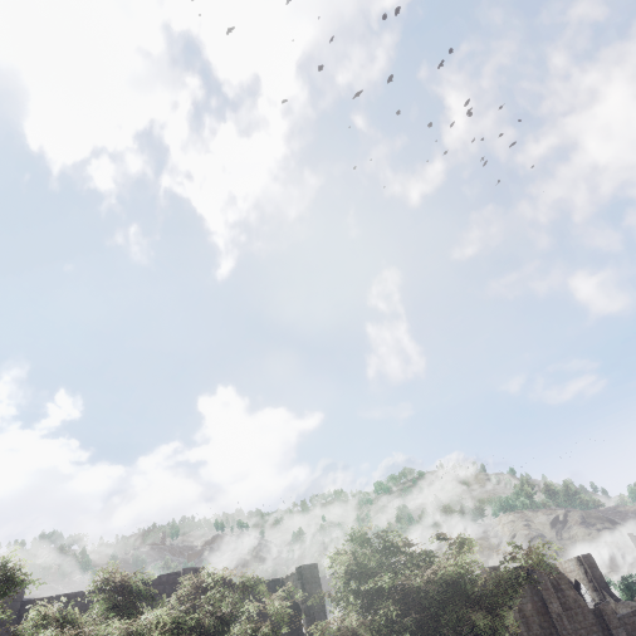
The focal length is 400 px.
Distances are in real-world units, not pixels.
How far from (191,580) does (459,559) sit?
1207cm

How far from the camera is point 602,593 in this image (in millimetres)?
40747

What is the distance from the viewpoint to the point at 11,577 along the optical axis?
10613 millimetres

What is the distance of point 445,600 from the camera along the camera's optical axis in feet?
55.7

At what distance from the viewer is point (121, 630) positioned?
11.7 m

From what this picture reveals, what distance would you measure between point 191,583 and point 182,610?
2.60 m

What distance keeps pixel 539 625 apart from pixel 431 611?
89.9 ft

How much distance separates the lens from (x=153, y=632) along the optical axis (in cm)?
1210

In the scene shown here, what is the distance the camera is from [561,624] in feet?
111

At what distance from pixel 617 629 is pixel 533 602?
23.8 feet

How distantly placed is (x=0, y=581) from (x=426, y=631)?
1675cm

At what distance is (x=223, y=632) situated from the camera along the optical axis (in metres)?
15.4

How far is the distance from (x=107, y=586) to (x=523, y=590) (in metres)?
36.8

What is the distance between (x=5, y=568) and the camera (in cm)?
1093

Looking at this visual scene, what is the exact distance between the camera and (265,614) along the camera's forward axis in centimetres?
3068

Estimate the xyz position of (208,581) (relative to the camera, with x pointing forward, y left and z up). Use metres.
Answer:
(17.28, 5.14, -12.36)

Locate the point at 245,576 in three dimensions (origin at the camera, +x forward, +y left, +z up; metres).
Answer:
(15.91, 3.12, -11.09)

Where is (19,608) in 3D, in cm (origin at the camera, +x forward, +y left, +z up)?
(1803, 1496, -1474)
